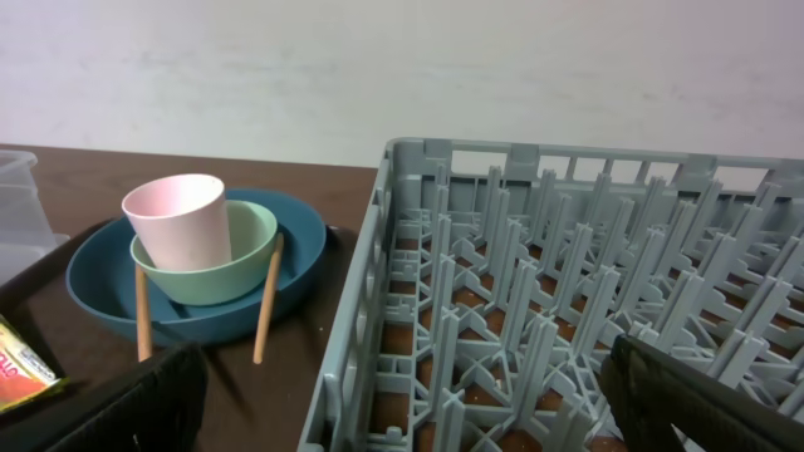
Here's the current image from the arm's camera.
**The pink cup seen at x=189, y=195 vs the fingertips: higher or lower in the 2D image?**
higher

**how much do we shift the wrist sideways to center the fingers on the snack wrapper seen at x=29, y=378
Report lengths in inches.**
9.8 in to the left

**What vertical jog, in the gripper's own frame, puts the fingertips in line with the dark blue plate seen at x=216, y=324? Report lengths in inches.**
4.3 in down

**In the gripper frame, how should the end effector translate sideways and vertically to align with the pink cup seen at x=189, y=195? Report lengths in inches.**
7.1 in to the left, then 2.0 in down

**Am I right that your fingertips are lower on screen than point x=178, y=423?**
no

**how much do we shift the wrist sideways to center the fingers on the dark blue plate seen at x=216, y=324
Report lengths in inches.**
5.0 in to the left

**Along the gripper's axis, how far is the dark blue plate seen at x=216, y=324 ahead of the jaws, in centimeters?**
15.5 cm

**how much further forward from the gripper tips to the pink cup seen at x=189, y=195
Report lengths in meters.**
0.254 m

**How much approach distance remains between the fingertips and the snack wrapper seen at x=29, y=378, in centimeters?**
13.1 cm

